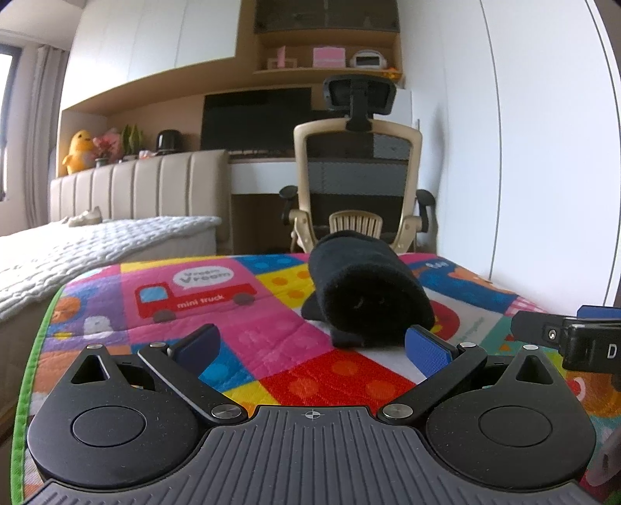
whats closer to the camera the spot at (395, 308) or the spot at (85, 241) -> the spot at (395, 308)
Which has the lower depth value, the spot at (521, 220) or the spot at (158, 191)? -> the spot at (521, 220)
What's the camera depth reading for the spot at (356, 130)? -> roughly 0.901 m
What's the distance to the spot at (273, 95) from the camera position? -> roughly 1.579 m
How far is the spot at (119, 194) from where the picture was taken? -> roughly 1.340 m
